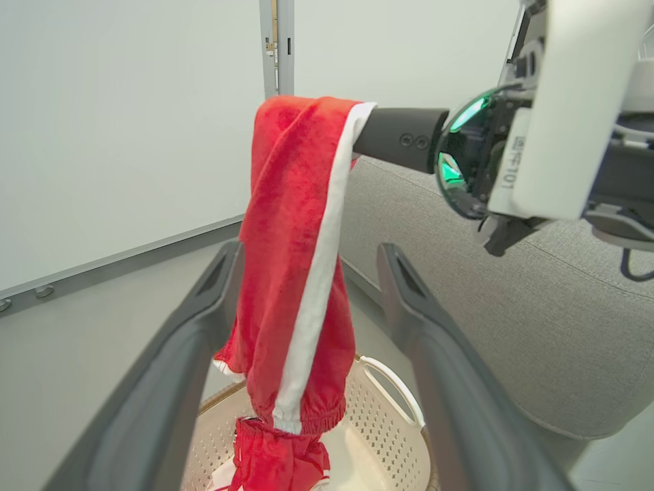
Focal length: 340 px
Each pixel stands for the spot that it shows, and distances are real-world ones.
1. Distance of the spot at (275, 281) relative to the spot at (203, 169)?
0.698 m.
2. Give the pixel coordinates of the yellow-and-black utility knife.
Not in the image.
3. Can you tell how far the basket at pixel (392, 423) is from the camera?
0.466 m.
